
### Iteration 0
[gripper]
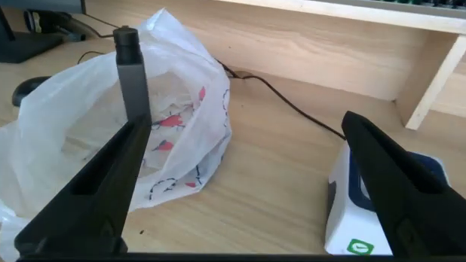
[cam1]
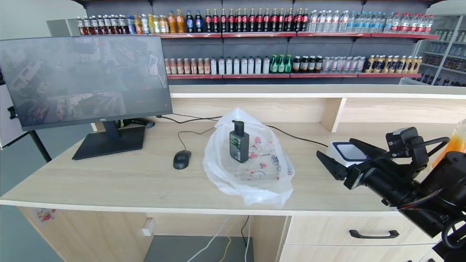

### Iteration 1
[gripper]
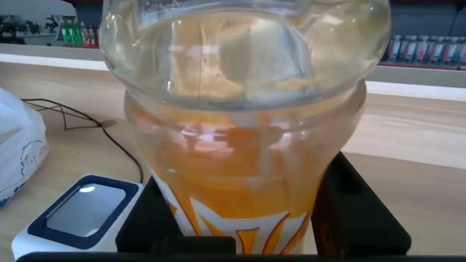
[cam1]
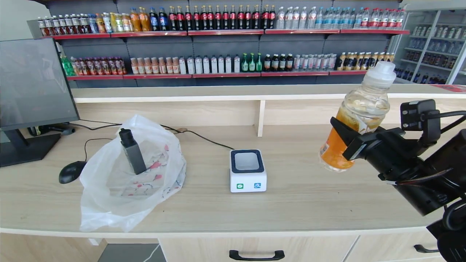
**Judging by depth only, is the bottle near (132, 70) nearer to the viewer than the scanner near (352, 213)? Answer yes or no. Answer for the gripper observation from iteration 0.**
No

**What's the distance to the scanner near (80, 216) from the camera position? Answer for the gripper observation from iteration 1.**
0.285 m

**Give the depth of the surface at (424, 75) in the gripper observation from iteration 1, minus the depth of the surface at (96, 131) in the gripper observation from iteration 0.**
0.078 m

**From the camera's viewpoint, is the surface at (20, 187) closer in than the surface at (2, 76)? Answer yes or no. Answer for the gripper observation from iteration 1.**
Yes

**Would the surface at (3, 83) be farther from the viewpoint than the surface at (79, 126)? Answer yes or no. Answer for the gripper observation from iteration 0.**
Yes

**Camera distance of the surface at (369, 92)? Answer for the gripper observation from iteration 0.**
0.522 m

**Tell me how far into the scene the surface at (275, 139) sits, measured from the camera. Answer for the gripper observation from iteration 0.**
0.403 m

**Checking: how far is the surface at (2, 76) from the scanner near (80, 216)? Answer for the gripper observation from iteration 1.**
0.760 m

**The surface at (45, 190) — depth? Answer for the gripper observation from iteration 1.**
0.415 m

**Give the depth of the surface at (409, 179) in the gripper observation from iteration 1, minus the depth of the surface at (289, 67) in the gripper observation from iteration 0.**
-0.129 m

